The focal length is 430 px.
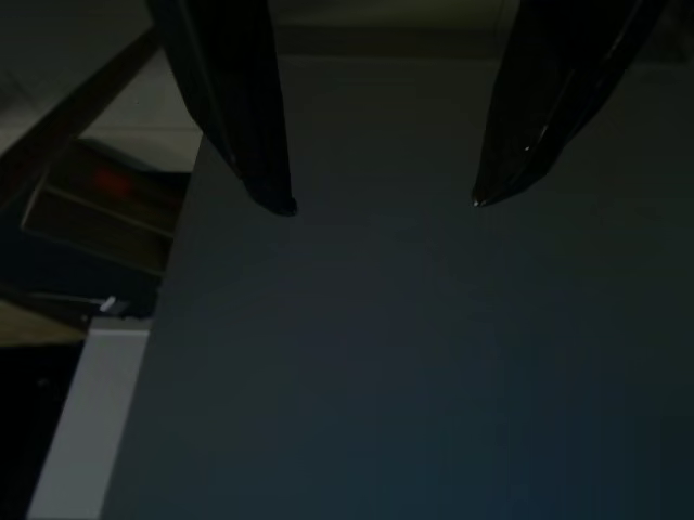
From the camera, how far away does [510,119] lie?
0.297ft

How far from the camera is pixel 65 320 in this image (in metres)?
0.526

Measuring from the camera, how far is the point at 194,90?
0.072m

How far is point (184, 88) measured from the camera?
7.3 cm

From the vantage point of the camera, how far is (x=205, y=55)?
0.211ft

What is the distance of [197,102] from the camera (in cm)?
7.4

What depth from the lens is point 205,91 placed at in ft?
0.231
